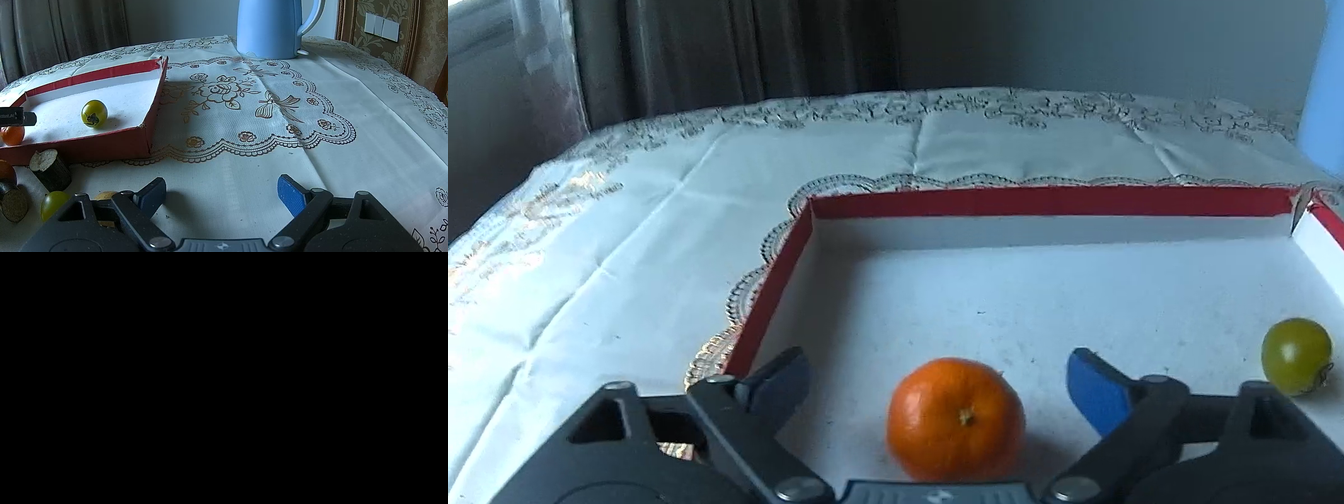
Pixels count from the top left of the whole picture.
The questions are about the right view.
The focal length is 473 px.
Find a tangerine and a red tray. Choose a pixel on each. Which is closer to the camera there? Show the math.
Tangerine: at (956, 420), depth: about 13.0 cm
Red tray: at (1054, 204), depth: about 25.0 cm
Depths: 13.0 < 25.0
Answer: tangerine
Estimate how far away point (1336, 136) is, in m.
0.342
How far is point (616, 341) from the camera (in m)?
0.198
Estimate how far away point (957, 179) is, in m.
0.337
